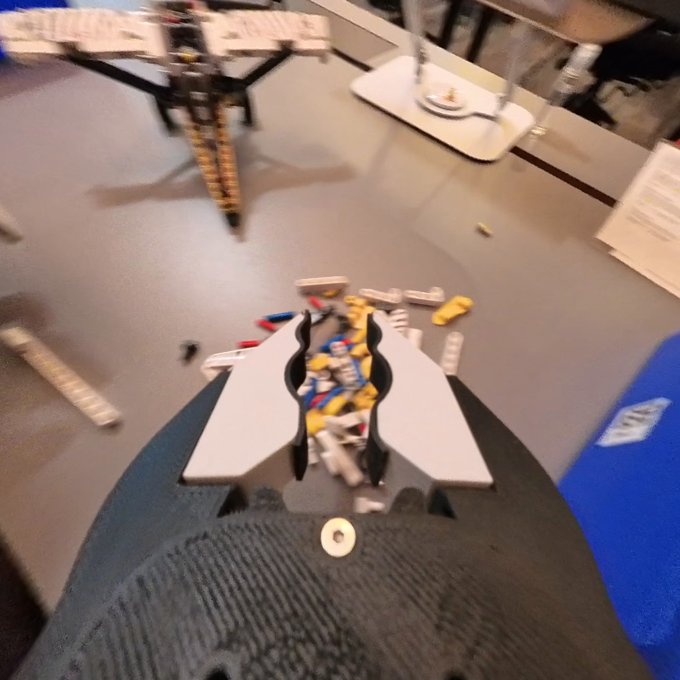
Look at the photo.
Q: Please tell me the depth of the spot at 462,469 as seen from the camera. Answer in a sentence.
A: The depth is 0.065 metres.
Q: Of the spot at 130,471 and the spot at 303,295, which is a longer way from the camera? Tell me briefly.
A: The spot at 303,295.
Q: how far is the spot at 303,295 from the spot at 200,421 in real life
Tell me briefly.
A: About 0.178 metres apart.
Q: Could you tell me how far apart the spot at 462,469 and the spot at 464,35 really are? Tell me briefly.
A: Just about 3.296 metres.
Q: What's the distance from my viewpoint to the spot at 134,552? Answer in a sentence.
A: Its depth is about 0.051 metres.
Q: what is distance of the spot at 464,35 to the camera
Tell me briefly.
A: Roughly 2.178 metres from the viewpoint.
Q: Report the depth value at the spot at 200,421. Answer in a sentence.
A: It's 0.076 metres away.
